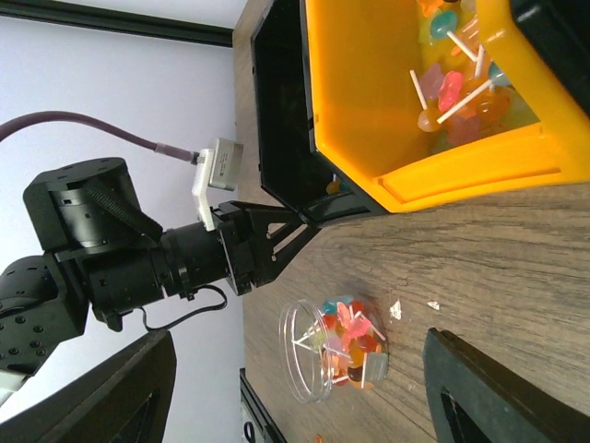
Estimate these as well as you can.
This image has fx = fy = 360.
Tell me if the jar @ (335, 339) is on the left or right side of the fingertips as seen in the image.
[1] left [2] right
2
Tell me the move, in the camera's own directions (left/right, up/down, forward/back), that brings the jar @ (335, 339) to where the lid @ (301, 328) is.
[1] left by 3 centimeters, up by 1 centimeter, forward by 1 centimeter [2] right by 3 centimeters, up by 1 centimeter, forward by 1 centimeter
1
